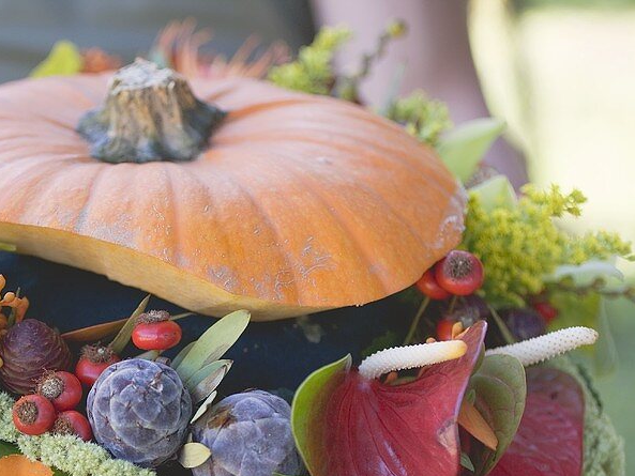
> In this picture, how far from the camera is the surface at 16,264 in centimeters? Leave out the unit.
66.1
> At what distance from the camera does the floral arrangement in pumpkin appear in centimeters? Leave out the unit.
59.8
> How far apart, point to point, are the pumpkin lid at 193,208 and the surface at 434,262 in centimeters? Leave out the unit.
10.4
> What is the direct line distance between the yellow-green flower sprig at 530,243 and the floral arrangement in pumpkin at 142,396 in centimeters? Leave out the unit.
19.5
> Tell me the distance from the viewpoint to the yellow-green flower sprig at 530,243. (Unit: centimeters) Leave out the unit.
68.2
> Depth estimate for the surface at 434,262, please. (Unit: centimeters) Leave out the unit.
65.6
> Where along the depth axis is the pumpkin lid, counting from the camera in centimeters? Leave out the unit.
63.3
